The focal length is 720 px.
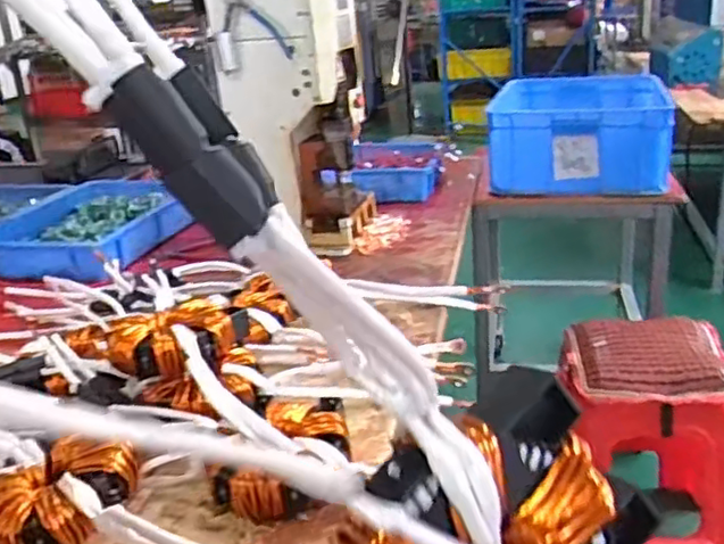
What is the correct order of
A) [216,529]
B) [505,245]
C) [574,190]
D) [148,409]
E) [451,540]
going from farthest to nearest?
1. [505,245]
2. [574,190]
3. [148,409]
4. [216,529]
5. [451,540]

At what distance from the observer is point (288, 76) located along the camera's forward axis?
1194 millimetres

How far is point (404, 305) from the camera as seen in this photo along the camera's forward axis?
1.05 meters

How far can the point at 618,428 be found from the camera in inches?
50.00

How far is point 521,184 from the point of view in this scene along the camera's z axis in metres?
1.61

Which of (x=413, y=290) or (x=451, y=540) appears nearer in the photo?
(x=451, y=540)

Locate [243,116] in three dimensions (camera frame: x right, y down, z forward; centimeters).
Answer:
(-20.3, -26.8, 125.0)

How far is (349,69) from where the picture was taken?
1325mm

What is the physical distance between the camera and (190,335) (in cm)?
79.0

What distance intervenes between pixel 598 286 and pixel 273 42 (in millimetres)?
1446

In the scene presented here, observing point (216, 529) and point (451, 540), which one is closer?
point (451, 540)

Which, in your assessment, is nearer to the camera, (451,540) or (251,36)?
(451,540)

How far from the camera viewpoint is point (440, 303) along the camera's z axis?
1.04 m

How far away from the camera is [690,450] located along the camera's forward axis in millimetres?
1240

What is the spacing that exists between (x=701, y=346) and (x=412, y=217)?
612mm

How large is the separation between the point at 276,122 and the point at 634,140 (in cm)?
76.3

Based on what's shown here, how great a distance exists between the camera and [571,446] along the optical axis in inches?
12.33

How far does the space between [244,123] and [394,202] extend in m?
0.42

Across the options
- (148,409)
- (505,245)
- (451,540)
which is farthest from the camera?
(505,245)

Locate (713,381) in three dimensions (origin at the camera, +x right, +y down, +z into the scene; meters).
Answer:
(0.614, 0.192, 1.214)

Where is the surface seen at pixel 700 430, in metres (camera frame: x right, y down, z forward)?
(0.595, 0.279, 1.222)

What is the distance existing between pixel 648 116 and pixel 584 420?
64.2 centimetres

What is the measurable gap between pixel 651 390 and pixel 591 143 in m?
0.56
